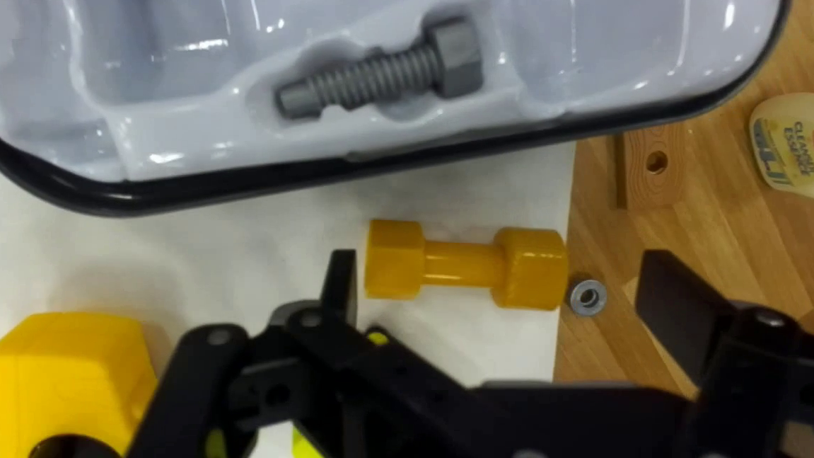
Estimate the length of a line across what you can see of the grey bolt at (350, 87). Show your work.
True size ≈ 5.4 cm
Edges: (278, 109), (480, 49)
Size in pixels = √((480 − 278)² + (109 − 49)²) = 211 px
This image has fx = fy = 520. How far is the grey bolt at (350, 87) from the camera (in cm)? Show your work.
Depth = focal length × true size / size in pixels = 520 × 5.4 / 211 = 13.3 cm
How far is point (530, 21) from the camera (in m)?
0.159
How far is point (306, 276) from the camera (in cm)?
19.3
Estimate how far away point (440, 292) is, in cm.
20.4
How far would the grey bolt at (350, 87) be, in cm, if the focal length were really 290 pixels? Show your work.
Depth = focal length × true size / size in pixels = 290 × 5.4 / 211 = 7.4 cm
